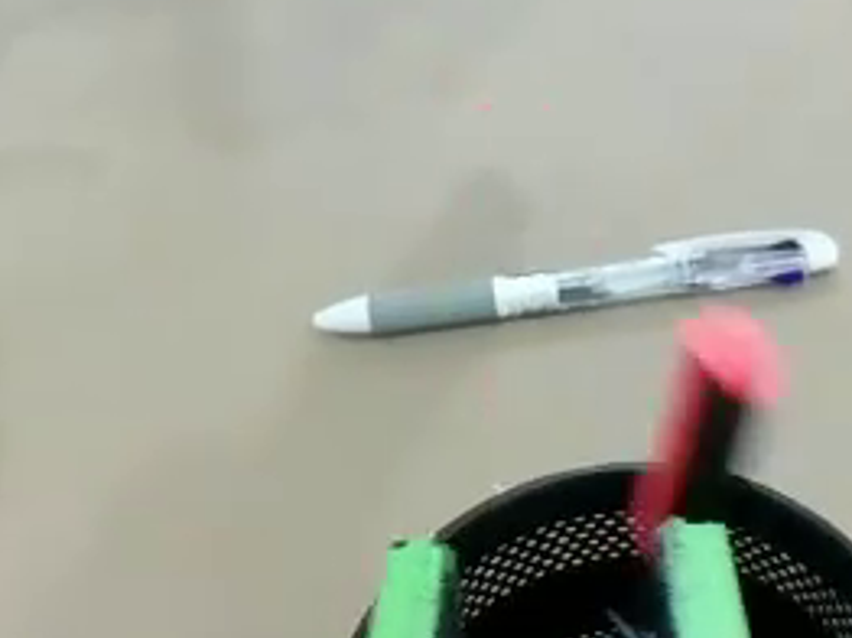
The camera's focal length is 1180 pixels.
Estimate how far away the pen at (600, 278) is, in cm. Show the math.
Actual size ≈ 14.2 cm
Edges: (316, 315), (835, 249)
Apparent size = √((835 − 316)² + (315 − 249)²) = 523 px
Distance from the camera = focal length × actual size / apparent size = 1180 × 14.2 / 523 = 32.0 cm
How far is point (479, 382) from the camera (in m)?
0.307
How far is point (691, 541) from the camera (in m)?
0.137
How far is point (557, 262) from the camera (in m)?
0.329
